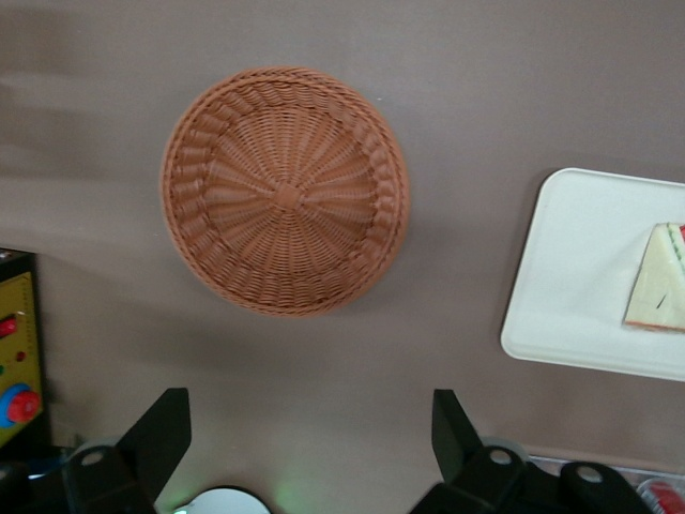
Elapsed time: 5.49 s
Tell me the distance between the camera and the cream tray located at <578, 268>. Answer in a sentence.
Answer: The camera is separated from the cream tray located at <578, 268> by 55 centimeters.
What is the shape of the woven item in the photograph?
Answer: Round
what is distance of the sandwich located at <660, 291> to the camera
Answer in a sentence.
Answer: The camera sees the sandwich located at <660, 291> at a depth of 55 centimeters.
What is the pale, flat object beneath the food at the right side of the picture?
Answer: A white tray
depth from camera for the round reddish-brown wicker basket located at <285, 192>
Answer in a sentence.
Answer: The estimated depth of the round reddish-brown wicker basket located at <285, 192> from the camera is 53 centimeters.
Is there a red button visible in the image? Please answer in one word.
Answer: Yes
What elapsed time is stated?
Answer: The stated elapsed time is 5.49 s.
